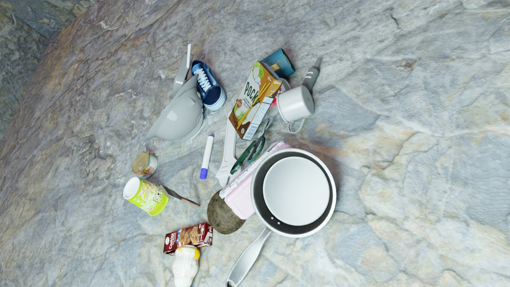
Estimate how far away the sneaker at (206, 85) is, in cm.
122.2
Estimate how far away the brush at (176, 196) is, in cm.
95.8
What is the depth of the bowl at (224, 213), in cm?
91.6
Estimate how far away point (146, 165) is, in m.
1.216
